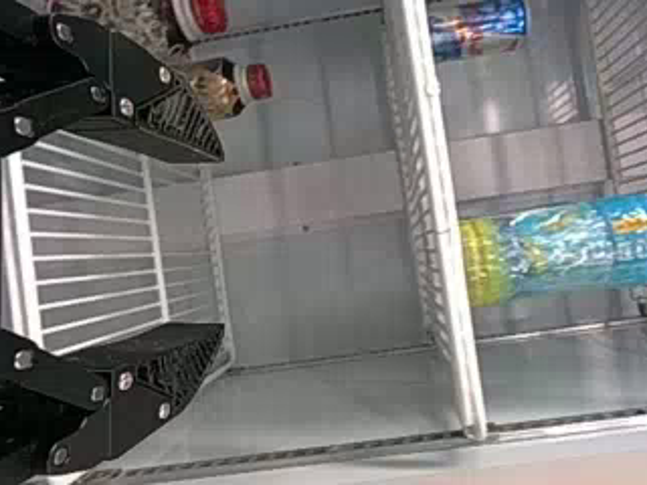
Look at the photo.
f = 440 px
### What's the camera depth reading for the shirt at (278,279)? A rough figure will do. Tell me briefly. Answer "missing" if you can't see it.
missing

